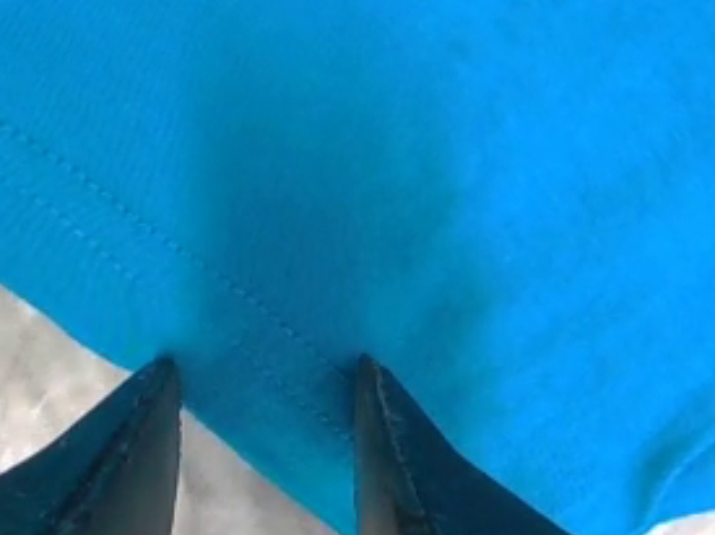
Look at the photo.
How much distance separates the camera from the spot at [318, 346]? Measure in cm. roughly 14.5 cm
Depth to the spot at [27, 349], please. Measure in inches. roughly 5.9 in
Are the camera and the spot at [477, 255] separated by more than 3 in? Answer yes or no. yes
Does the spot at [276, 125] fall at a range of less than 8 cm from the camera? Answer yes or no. no
